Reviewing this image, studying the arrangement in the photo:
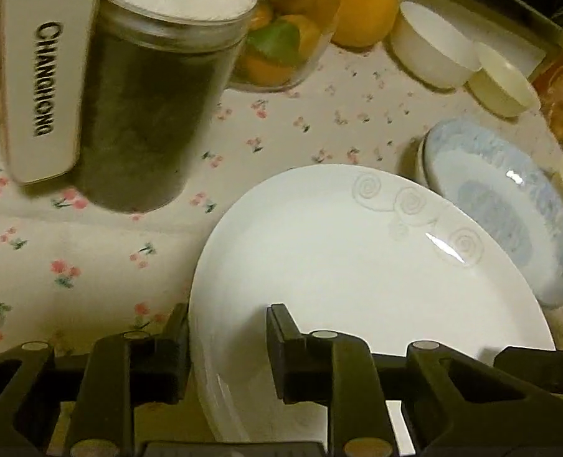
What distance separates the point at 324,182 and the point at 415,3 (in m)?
0.372

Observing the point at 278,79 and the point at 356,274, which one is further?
the point at 278,79

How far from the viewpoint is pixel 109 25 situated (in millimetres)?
143

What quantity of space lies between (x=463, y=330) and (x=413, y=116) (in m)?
0.255

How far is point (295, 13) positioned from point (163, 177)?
16.8 cm

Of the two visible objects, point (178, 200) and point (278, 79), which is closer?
point (178, 200)

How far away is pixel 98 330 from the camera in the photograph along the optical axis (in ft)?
0.622

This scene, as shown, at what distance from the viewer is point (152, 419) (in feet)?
0.584

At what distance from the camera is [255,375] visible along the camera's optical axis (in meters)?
0.159

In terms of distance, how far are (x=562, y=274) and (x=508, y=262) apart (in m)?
0.172

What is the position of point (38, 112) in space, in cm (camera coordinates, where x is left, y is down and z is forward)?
(9.2, -4.4, 15.5)

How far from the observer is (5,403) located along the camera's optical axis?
0.065m

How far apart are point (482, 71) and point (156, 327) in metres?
0.451

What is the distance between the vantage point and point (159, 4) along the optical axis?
0.472 feet

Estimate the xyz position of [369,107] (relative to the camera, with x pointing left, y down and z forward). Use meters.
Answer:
(-0.075, -0.101, 0.377)

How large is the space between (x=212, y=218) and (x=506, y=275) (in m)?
0.156

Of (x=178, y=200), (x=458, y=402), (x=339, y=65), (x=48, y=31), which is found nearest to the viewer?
(x=458, y=402)

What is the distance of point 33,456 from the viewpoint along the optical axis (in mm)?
53

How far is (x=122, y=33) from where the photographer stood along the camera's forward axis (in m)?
0.145

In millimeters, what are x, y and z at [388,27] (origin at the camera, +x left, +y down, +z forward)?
(-107, -191, 410)

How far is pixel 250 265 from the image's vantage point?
0.176 meters

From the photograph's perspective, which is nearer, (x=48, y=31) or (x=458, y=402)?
(x=458, y=402)

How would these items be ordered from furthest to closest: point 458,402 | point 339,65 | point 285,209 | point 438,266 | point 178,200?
point 339,65 > point 178,200 > point 438,266 > point 285,209 > point 458,402
